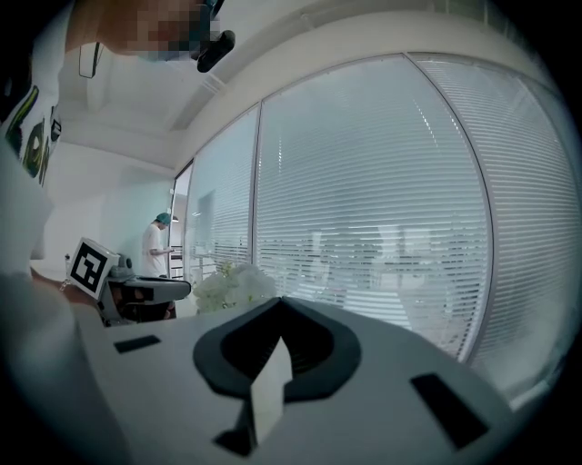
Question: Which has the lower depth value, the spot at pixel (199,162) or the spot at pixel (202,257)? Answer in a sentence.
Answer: Pretty sure it's the spot at pixel (202,257).

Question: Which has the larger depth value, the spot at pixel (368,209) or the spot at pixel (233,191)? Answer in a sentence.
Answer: The more distant is the spot at pixel (233,191).

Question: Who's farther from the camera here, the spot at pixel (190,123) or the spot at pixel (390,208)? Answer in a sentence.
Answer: I'd go with the spot at pixel (190,123).

